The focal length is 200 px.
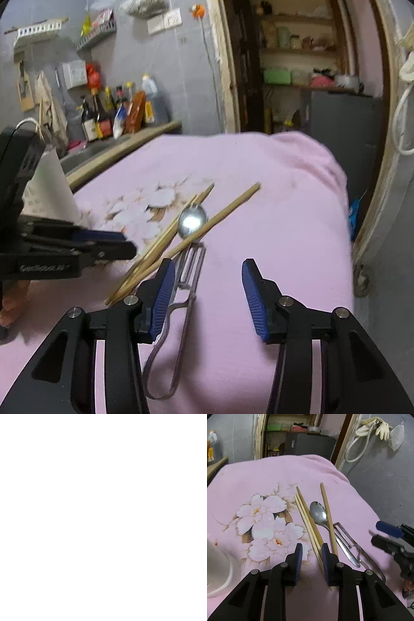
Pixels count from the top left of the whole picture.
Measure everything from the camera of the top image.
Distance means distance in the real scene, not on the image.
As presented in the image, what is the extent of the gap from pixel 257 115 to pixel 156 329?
156.6 cm

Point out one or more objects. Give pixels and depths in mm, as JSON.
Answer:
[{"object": "chopsticks", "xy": [172, 232], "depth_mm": 223}, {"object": "peeler", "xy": [188, 273], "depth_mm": 172}, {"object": "doorway", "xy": [297, 64], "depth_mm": 1354}]

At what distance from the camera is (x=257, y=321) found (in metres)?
0.079

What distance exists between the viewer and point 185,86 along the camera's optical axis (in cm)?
72.1

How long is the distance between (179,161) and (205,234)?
22.2 centimetres

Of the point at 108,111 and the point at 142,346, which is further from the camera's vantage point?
the point at 108,111

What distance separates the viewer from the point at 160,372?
98 millimetres

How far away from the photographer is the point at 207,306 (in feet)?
0.463

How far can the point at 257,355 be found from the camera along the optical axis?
0.101 metres

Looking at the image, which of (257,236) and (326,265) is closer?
(326,265)

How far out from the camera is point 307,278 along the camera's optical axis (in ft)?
0.465

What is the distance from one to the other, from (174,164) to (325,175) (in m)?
0.276

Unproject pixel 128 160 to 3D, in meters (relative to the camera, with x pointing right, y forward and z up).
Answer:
(-0.200, 0.461, 0.120)

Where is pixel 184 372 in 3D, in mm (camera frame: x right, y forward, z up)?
(-15, 97, -113)

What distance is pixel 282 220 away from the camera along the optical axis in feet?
0.677

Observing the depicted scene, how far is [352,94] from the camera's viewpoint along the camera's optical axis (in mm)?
715

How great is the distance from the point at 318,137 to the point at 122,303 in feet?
3.767

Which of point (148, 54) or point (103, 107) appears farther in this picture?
point (103, 107)
